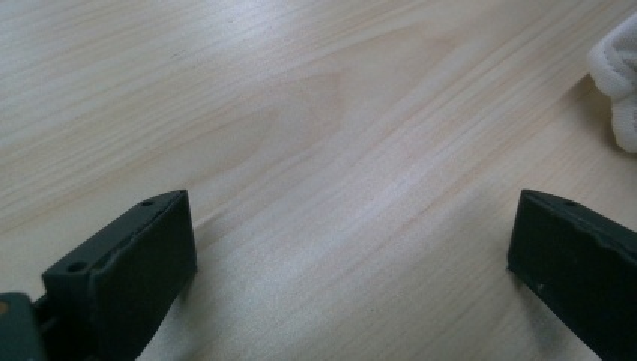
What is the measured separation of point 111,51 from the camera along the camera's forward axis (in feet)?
0.451

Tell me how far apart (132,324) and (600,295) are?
0.299 feet

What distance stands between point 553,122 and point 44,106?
0.196 m

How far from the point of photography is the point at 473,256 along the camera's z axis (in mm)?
101

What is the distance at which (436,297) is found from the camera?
0.096 metres

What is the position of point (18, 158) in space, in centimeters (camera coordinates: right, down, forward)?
(-10.6, -0.8, 11.5)

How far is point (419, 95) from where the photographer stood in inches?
5.04

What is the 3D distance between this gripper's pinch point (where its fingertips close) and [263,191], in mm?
29

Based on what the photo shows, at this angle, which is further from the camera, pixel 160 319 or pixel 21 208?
pixel 21 208

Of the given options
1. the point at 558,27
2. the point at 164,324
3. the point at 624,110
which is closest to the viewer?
the point at 164,324

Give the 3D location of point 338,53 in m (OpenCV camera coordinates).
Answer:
(0.009, -0.053, 0.137)

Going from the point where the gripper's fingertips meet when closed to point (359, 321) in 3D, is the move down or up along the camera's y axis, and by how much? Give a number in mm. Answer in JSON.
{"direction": "down", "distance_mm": 34}

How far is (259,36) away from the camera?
0.141 metres

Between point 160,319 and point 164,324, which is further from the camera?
point 164,324

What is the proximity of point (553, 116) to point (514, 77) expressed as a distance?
22 millimetres

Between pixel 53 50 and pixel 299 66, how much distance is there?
10.6 cm

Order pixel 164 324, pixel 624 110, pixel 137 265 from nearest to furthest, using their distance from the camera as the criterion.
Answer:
pixel 137 265 < pixel 164 324 < pixel 624 110

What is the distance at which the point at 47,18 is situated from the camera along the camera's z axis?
0.479 ft

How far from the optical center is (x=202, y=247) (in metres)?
0.103

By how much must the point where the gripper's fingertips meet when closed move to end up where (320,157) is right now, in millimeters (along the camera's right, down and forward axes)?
(-9, -15, 4)

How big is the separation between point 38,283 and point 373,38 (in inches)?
5.88

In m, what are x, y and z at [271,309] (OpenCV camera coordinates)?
(-0.013, 0.038, 0.095)

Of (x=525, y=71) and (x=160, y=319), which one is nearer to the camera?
(x=160, y=319)

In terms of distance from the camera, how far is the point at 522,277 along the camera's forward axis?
9.1 cm

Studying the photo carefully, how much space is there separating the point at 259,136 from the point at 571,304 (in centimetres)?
10.1

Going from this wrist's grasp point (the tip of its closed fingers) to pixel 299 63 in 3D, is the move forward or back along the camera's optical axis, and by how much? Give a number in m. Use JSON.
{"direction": "forward", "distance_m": 0.022}

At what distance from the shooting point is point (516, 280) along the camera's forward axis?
0.322 feet
